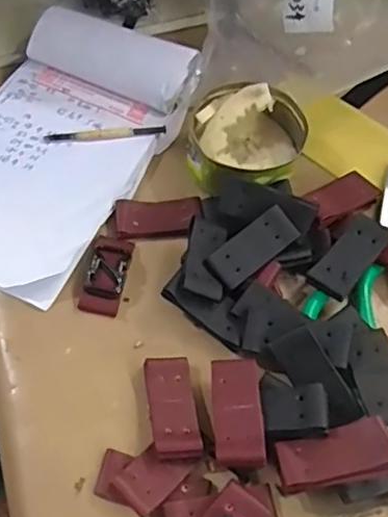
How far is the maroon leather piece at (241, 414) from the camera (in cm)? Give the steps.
Endpoints: (233, 358), (240, 470)
Physical span ≈ 6.5 cm
Span in the image = √((240 − 233)² + (470 − 358)²) = 112 px
Focal length ≈ 610 px
Distance from the camera = focal length × physical span ÷ span in the image = 610 × 6.5 ÷ 112 = 35.4 cm
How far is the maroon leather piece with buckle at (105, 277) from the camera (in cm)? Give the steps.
Endpoints: (114, 237), (94, 314)
Physical span ≈ 5.5 cm
Span in the image = √((114 − 94)² + (314 − 237)²) = 80 px
Distance from the camera = focal length × physical span ÷ span in the image = 610 × 5.5 ÷ 80 = 41.9 cm
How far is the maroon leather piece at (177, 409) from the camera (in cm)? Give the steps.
Endpoints: (165, 358), (181, 459)
Physical span ≈ 6.2 cm
Span in the image = √((181 − 165)² + (459 − 358)²) = 102 px
Distance from the camera = focal length × physical span ÷ span in the image = 610 × 6.2 ÷ 102 = 37.1 cm
